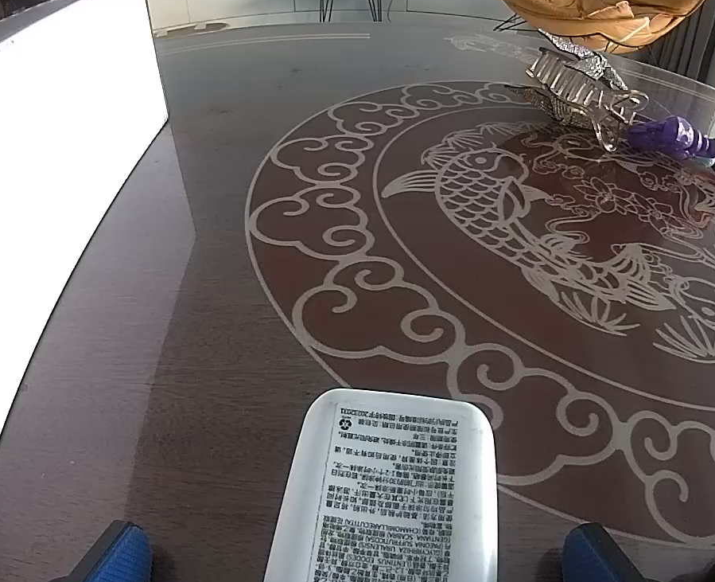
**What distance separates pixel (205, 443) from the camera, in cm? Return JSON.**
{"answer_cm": 13}

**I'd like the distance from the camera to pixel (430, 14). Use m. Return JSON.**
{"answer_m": 2.40}

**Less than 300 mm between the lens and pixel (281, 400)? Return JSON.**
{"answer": true}

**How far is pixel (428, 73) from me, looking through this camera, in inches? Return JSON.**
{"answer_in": 14}

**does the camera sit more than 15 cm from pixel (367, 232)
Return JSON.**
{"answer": true}

